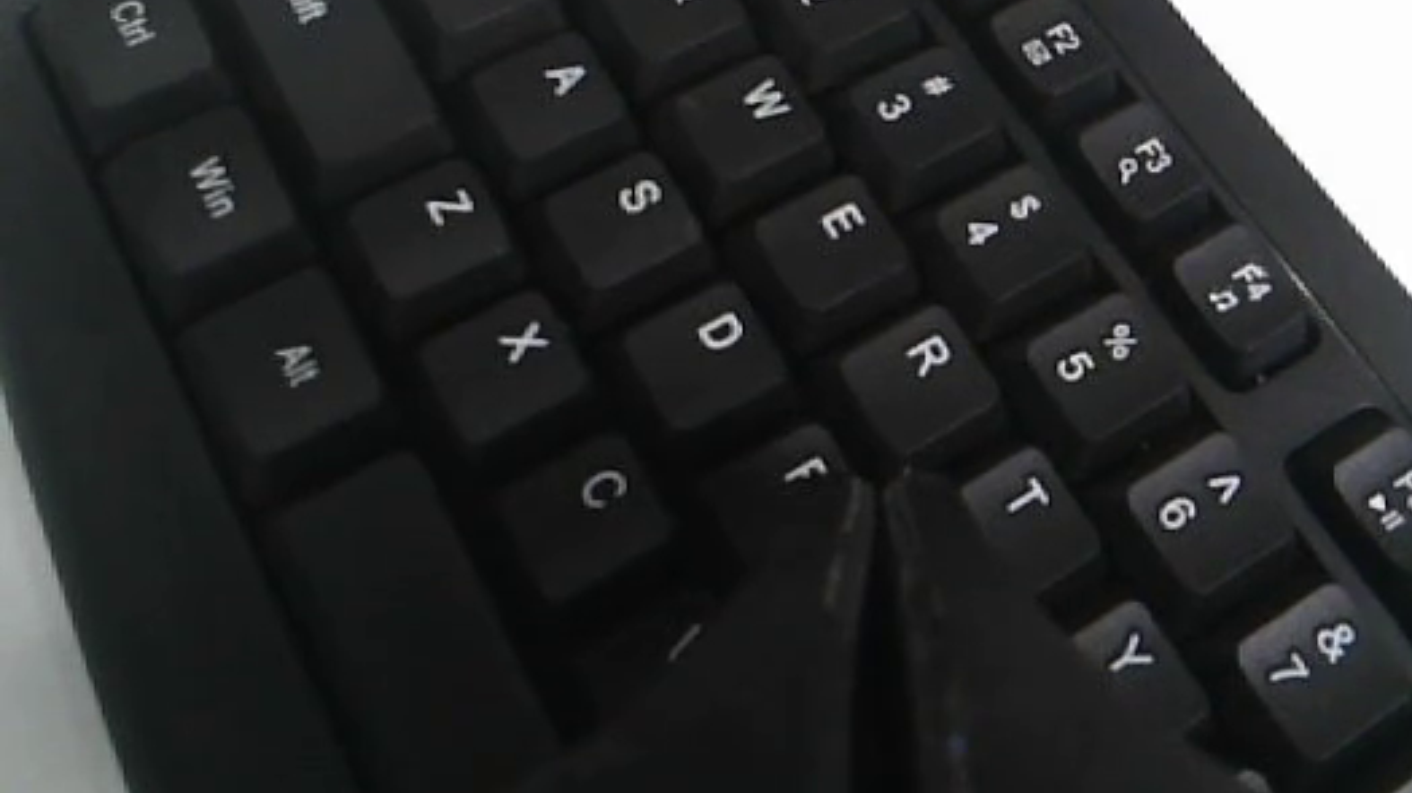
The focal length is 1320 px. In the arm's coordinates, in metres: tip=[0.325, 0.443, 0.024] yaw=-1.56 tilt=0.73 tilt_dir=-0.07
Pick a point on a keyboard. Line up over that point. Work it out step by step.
Keyboard: pixel (689, 133)
Spot straight below the gripper: (861, 655)
Error right in the picture ~ -0.020 m
Error up in the picture ~ 0.059 m
Picture right, in the arm's axes = (cos(yaw), sin(yaw)) = (cos(-1.56), sin(-1.56)) = (0.011, -1.000)
Picture up, in the arm's axes = (-sin(yaw), cos(yaw)) = (1.000, 0.011)
Move = error right * picture right + error up * picture up = -0.020 * (0.011, -1.000) + 0.059 * (1.000, 0.011) = (0.059, 0.021) m
Target = tip + move = (0.325, 0.443) + (0.059, 0.021) = (0.384, 0.464) m
Distance to move = sqrt(0.059**2 + 0.021**2) = 0.063 m
Already lined up (within 0.02 m)? 0.063 >= 0.02, so no
